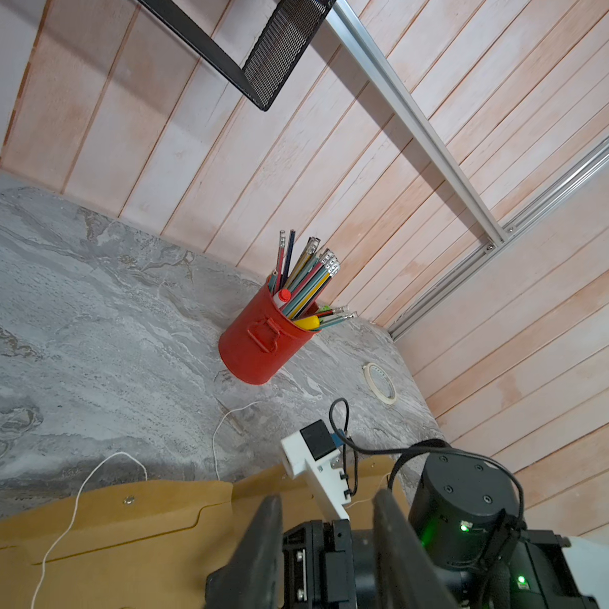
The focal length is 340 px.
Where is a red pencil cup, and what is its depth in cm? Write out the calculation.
Location: (263, 339)
Endpoints: (237, 317), (284, 364)
Span in pixels = √((284 − 237)² + (364 − 317)²) = 66 px
True span ≈ 8.4 cm
Depth = focal length × true span / span in pixels = 340 × 8.4 / 66 = 43.3 cm
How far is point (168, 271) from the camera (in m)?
0.486
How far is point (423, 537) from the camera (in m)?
0.221
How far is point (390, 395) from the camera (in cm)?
73.1
